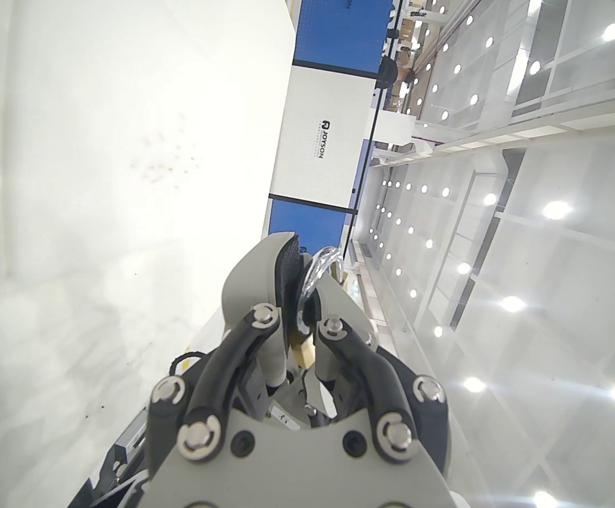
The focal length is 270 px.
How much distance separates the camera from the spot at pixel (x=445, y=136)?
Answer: The depth is 9.26 meters.
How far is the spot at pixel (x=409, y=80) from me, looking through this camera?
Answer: It's 10.32 meters away.
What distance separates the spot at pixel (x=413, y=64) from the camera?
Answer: The camera is 10.19 meters from the spot at pixel (x=413, y=64).
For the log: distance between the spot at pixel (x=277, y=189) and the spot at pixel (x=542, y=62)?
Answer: About 7.91 meters apart.
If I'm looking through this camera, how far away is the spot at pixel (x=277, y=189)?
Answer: Roughly 3.14 meters from the viewpoint.
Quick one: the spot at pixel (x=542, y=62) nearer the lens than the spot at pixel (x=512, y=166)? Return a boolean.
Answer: true
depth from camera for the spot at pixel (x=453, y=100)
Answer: Somewhere near 9.29 meters.
